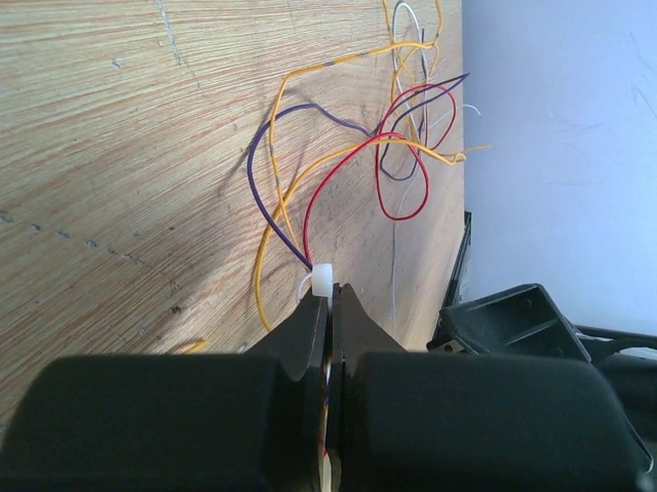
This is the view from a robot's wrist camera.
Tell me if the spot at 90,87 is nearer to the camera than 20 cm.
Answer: yep
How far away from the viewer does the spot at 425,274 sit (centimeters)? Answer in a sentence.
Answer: Relative to the camera, the spot at 425,274 sits at a depth of 49.3 cm.
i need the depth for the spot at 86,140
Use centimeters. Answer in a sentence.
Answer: The range from the camera to the spot at 86,140 is 10.1 cm.
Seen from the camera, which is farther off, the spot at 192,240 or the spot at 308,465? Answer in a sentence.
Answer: Checking the spot at 192,240 against the spot at 308,465, the farther from the camera turns out to be the spot at 192,240.
